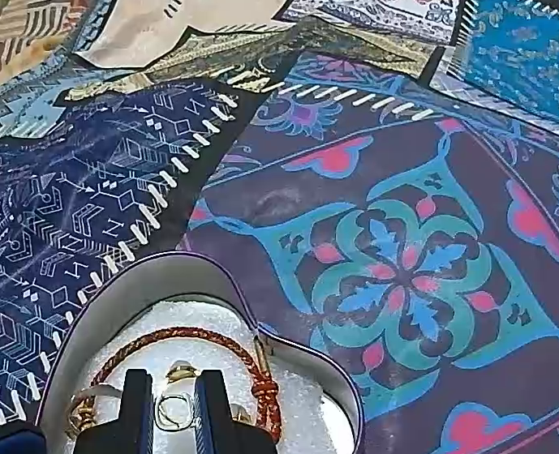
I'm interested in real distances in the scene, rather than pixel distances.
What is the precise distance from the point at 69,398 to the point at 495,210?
17.6 cm

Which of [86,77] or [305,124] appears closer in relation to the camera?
[305,124]

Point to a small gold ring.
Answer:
(174,407)

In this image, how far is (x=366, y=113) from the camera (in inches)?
9.34

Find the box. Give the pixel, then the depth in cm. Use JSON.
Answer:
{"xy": [347, 446], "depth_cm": 13.2}

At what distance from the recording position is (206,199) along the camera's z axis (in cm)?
21.6

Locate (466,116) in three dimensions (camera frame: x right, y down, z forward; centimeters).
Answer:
(9.7, -5.6, 24.0)

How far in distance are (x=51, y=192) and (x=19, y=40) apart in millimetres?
761

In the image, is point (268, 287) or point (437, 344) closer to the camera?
point (437, 344)

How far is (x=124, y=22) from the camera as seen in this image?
0.44m

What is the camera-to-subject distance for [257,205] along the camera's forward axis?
21.1cm

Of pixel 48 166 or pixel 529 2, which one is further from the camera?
pixel 529 2

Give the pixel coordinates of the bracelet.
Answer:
(173,340)

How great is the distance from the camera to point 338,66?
277mm

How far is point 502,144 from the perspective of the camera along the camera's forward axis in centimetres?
22.2

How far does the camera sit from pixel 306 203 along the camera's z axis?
8.19 inches

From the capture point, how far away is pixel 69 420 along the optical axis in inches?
5.52

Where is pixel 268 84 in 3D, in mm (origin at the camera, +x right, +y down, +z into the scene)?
(-4, -77, 267)

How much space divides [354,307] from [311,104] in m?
0.11

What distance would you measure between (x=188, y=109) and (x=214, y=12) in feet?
0.84
